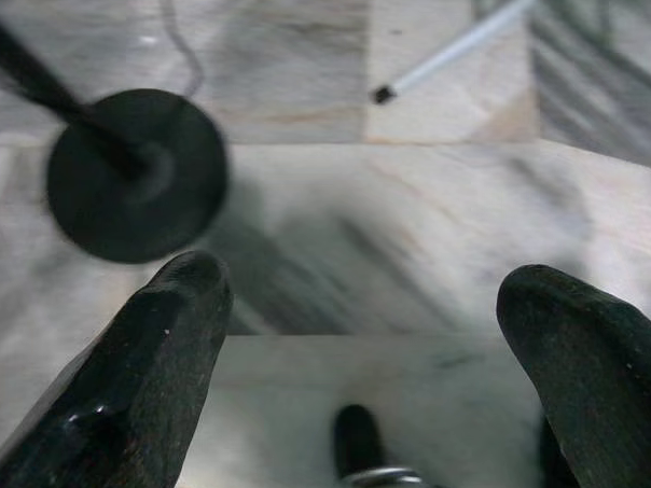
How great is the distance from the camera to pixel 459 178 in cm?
71.3

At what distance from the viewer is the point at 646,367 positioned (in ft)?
0.193

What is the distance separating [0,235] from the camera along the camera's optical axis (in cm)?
70.9

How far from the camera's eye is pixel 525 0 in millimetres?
625

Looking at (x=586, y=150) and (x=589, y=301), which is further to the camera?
(x=586, y=150)

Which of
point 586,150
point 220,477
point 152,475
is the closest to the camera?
point 152,475

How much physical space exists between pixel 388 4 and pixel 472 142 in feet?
1.040

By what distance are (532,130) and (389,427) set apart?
540 mm

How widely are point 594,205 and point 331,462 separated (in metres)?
0.581

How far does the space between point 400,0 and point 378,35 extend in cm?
8.7

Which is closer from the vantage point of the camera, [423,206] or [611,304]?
[611,304]

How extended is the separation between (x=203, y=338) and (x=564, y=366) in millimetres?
65

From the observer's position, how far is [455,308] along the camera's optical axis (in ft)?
2.198

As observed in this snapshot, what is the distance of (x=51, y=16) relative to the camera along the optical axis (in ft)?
2.754

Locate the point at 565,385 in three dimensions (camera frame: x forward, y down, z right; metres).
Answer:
(0.076, 0.025, 0.042)

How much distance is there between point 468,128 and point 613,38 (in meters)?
0.354

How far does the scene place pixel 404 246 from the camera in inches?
27.19

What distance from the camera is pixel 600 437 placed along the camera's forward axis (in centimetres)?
6.7

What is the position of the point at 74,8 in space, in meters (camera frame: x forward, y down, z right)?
(0.841, -0.449, -0.476)

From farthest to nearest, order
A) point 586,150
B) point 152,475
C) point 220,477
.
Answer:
point 586,150 > point 220,477 > point 152,475

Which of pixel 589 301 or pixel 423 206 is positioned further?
pixel 423 206

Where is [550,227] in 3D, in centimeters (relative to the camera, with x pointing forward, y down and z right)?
(69.6, -2.6, 36.4)

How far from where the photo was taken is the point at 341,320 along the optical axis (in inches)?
26.32
